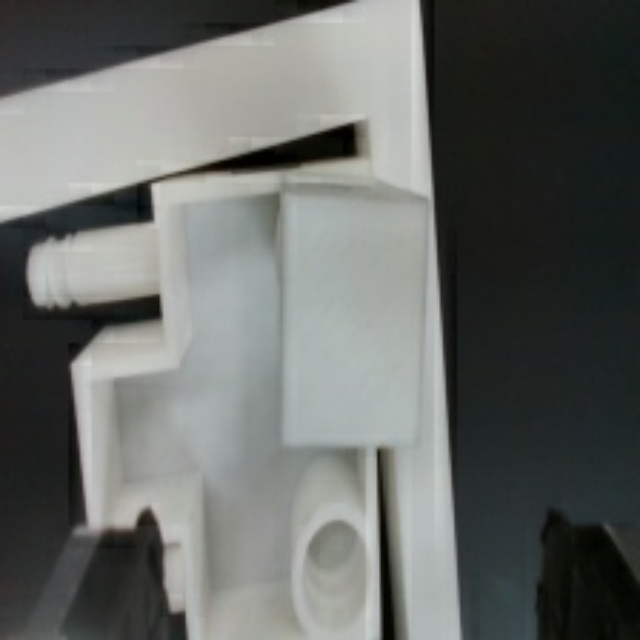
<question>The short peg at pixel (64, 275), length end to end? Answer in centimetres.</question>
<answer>4.6 centimetres</answer>
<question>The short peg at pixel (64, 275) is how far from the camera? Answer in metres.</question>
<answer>0.160 metres</answer>
